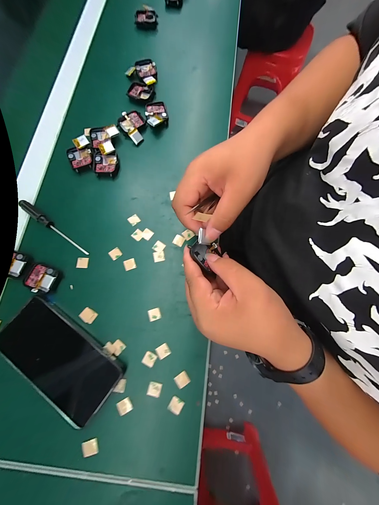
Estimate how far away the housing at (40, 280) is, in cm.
25.4
